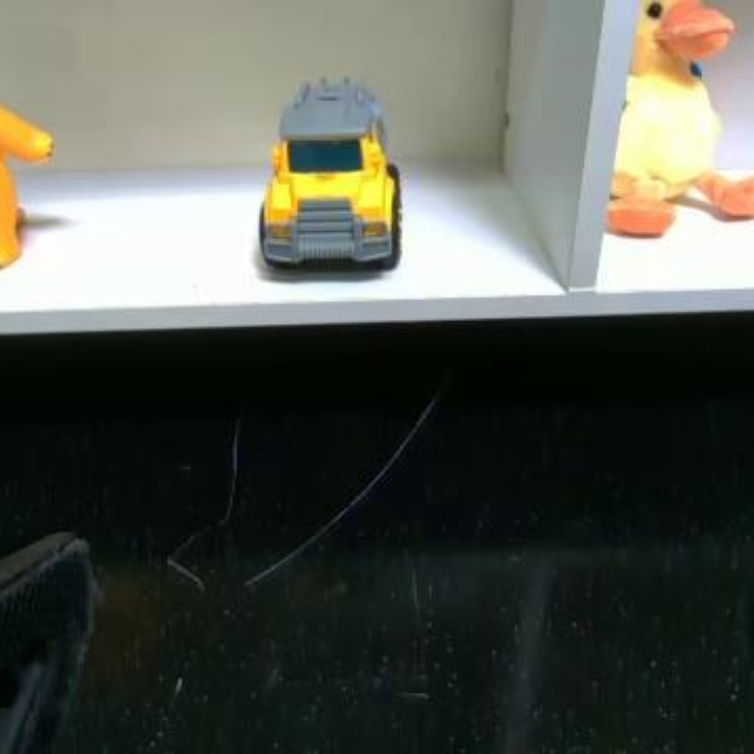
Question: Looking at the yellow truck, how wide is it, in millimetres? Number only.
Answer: 55

